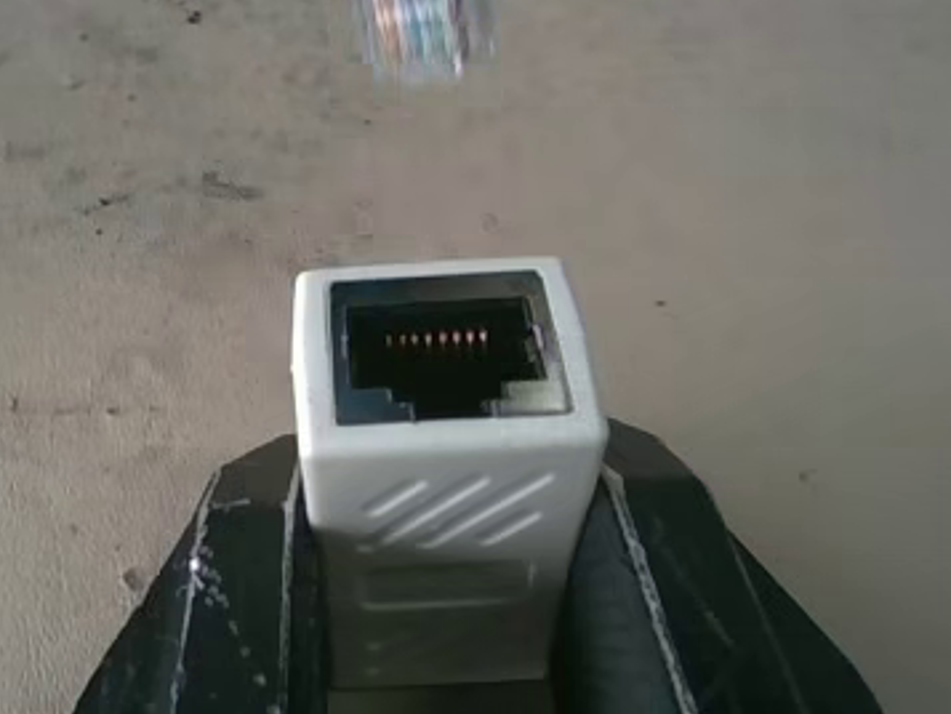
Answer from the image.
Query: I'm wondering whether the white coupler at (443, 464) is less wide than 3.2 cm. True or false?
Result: True.
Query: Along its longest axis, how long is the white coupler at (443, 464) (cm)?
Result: 3.5 cm.
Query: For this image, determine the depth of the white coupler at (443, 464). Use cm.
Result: 7.2 cm.
